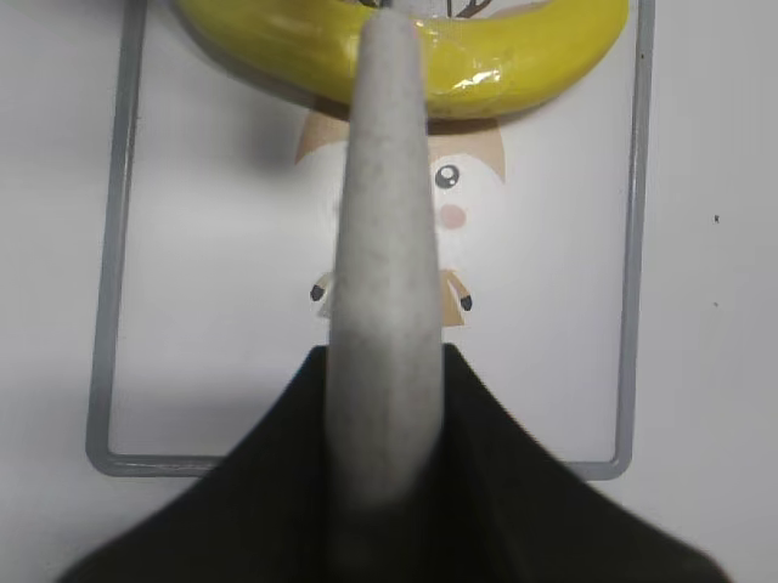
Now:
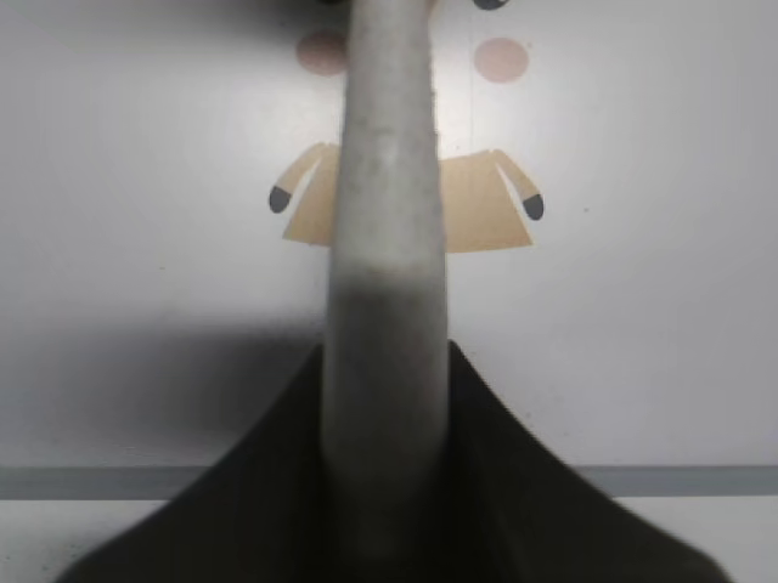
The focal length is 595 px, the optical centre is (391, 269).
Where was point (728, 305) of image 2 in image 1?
[576, 364]
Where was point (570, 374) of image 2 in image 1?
hidden
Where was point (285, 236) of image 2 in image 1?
[319, 315]
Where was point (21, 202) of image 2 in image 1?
[154, 289]
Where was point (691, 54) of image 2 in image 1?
[556, 219]
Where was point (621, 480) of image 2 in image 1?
hidden
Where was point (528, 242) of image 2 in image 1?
[462, 323]
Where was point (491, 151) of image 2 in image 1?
[443, 270]
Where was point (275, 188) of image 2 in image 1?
[315, 286]
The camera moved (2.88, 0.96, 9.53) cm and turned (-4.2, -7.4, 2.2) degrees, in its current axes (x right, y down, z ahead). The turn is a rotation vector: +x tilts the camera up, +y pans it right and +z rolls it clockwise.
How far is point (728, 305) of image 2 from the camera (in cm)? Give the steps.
Match in image 1: (576, 364)
Lens distortion: small
With the camera's turn undone = (576, 364) rotated by (4.2, 7.4, -2.2) degrees = (665, 314)
Disparity in x = 665 - 728 = -63 px
Pixels from centre = 665 - 391 = 274 px
Depth = (focal length · move right - pixels from centre · move ahead) / disparity = (595 · 2.88 - 274 · 9.53) / (-63) = (1713.6 - 2611.22) / (-63) = -897.62 / (-63) = 14.2 cm
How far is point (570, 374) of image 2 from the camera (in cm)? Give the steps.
Match in image 1: hidden, so can't triangulate
Depth by eye ≈ 15.0 cm
